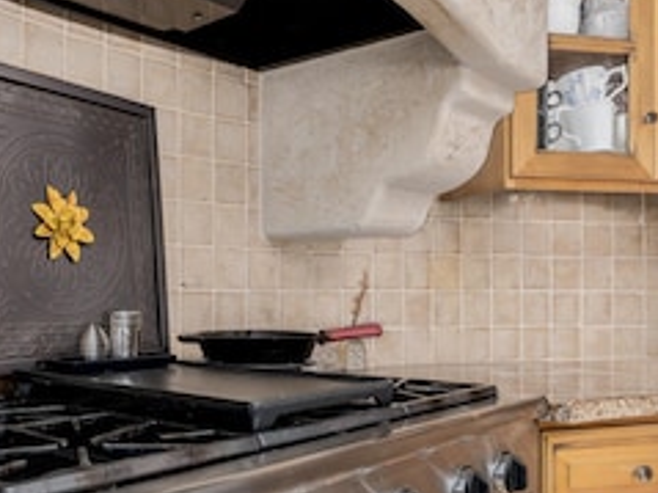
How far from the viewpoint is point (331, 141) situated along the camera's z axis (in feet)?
6.05

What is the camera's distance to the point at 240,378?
1.22 m

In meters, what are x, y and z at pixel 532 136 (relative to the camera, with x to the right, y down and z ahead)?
(0.48, -0.27, 2.10)

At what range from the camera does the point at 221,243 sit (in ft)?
5.76

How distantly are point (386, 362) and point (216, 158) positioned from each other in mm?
732

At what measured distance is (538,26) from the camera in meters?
1.80

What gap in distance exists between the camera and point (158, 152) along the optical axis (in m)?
1.58

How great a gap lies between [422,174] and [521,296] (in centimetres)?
72

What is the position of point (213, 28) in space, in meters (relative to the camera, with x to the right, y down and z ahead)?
(-0.26, -0.46, 1.65)

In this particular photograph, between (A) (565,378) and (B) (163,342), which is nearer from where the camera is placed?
(B) (163,342)

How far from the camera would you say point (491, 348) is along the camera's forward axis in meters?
2.31

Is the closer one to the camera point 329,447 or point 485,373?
point 329,447

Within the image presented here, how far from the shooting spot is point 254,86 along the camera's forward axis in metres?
1.90

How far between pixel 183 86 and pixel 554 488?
113 centimetres

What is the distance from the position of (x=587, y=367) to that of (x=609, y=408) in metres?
0.59

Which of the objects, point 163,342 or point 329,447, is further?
point 163,342

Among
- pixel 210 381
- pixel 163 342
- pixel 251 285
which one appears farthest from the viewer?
pixel 251 285

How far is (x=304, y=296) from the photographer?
1.95 meters

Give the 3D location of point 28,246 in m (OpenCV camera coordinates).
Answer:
(-0.53, 0.00, 1.27)

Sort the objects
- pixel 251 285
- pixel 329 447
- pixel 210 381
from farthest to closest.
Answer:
1. pixel 251 285
2. pixel 210 381
3. pixel 329 447

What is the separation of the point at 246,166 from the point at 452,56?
504mm

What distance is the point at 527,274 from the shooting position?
2414 millimetres

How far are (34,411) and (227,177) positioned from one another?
892mm
